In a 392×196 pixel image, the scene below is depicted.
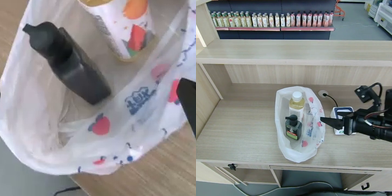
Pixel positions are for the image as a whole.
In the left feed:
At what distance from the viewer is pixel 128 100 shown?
297 millimetres

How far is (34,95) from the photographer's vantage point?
0.993 ft

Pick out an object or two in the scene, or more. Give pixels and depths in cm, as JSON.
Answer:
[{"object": "pump bottle", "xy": [70, 62], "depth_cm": 24.2}, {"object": "bag", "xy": [55, 142], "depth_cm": 30.2}]

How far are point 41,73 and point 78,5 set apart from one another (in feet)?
0.367

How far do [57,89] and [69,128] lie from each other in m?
0.065

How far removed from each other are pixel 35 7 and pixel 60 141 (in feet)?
0.576

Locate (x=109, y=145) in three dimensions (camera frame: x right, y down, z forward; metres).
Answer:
(0.012, 0.052, 0.255)

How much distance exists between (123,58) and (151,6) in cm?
9.3

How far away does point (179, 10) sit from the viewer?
1.053 ft

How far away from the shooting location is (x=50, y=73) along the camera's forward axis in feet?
1.091

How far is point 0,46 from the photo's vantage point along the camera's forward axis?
1.432 ft

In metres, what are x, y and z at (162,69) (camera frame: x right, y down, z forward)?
(0.079, -0.036, 0.294)

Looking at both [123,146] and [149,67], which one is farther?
[149,67]

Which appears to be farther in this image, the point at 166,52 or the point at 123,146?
the point at 166,52

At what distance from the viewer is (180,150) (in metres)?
0.265

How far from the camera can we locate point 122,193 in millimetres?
268

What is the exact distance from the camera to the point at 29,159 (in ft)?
0.827
